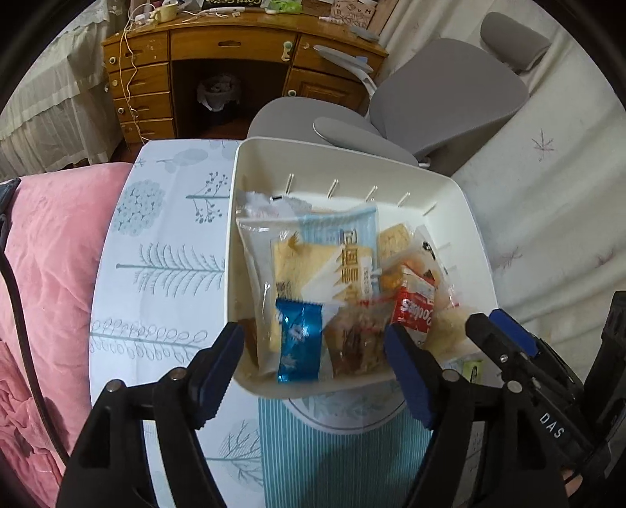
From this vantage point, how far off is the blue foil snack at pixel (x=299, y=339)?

18.4 cm

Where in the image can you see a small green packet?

(x=471, y=369)

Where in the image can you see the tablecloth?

(x=164, y=273)

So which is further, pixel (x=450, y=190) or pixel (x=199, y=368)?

pixel (x=450, y=190)

